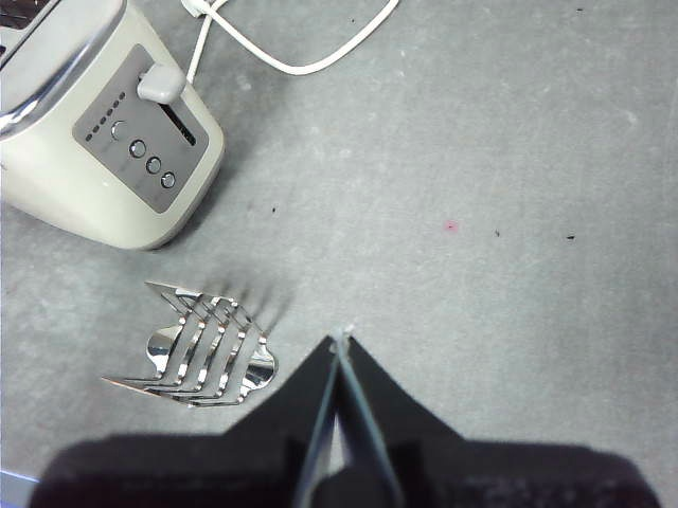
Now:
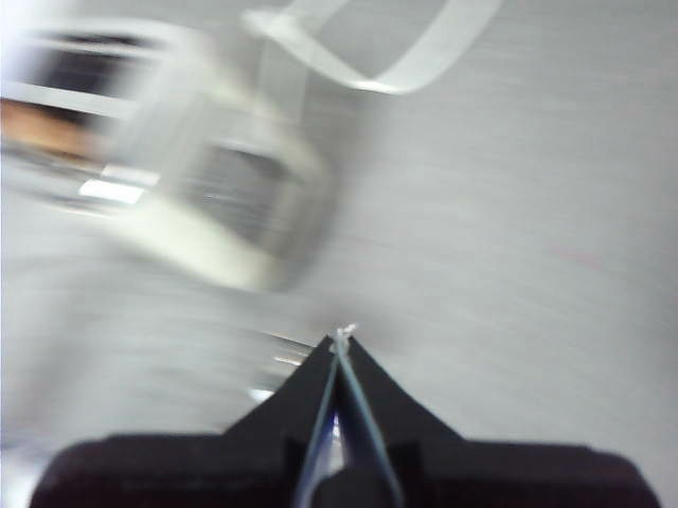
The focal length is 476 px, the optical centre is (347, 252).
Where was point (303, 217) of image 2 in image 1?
[199, 178]
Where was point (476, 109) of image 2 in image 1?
[369, 99]
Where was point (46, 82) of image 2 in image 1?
out of view
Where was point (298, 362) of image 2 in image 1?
[182, 319]
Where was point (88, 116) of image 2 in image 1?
out of view
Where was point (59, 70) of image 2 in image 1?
out of view
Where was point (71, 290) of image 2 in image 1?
out of view
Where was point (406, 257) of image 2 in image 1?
[298, 224]
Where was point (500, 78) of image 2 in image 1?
[392, 76]
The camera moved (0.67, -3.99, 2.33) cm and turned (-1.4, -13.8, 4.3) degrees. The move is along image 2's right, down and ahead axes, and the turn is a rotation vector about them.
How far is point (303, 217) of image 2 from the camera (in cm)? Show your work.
Match in image 1: (199, 178)
Lens distortion: small
Corrected for the turn = (199, 178) rotated by (1.4, 13.8, -4.3) degrees = (312, 176)
Parallax in y = 176 - 217 = -41 px
Pixels from centre = 176 - 252 = -76 px
Depth = (focal length * move down - pixels from centre * move ahead) / parallax = (476 * (-3.99) - (-76) * 2.33) / (-41) = (-1899.24 - (-177.08)) / (-41) = -1722.16 / (-41) = 42.0 cm
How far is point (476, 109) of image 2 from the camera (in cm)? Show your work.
Match in image 1: (369, 99)
Lens distortion: small
Corrected for the turn = (369, 99) rotated by (1.4, 13.8, -4.3) degrees = (475, 74)
Parallax in y = 74 - 109 = -35 px
Pixels from centre = 74 - 252 = -178 px
Depth = (focal length * move down - pixels from centre * move ahead) / parallax = (476 * (-3.99) - (-178) * 2.33) / (-35) = (-1899.24 - (-414.74)) / (-35) = -1484.5 / (-35) = 42.4 cm
